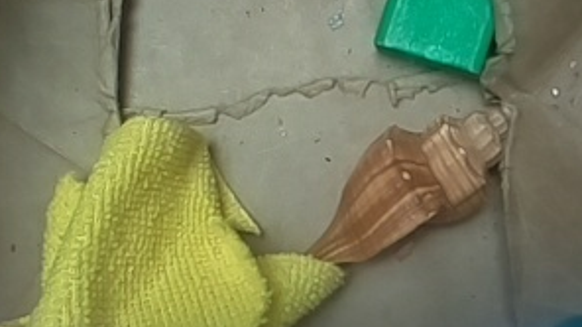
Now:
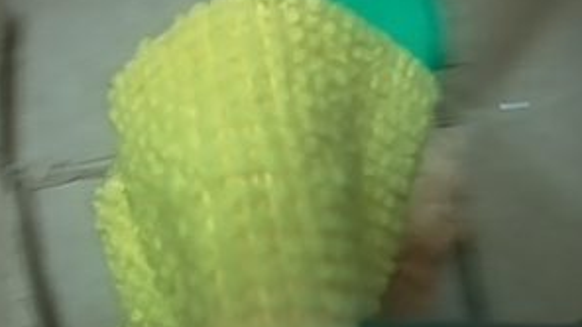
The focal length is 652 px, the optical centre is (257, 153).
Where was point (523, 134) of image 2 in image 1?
[562, 117]
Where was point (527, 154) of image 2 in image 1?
[563, 135]
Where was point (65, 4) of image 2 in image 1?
out of view
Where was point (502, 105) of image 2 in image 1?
[544, 90]
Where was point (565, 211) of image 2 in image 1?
out of view
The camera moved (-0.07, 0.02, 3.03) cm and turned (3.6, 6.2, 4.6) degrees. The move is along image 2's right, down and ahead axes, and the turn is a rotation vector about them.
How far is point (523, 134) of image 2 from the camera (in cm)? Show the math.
In image 1: (562, 117)
Lens distortion: small
With the camera's turn undone = (562, 117) rotated by (-3.6, -6.2, -4.6) degrees = (477, 138)
Parallax in x = 477 − 523 = -46 px
Pixels from centre = 477 − 257 = 220 px
Depth = (focal length × move right − pixels from centre × move ahead) ÷ parallax = (652 × (-0.07) − 220 × 3.03) ÷ (-46) = (-45.64 − 666.6) ÷ (-46) = -712.24 ÷ (-46) = 15.5 cm
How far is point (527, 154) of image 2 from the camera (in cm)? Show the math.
In image 1: (563, 135)
Lens distortion: small
With the camera's turn undone = (563, 135) rotated by (-3.6, -6.2, -4.6) degrees = (480, 155)
Parallax in x = 480 − 527 = -47 px
Pixels from centre = 480 − 257 = 223 px
Depth = (focal length × move right − pixels from centre × move ahead) ÷ parallax = (652 × (-0.07) − 223 × 3.03) ÷ (-47) = (-45.64 − 675.69) ÷ (-47) = -721.33 ÷ (-47) = 15.3 cm
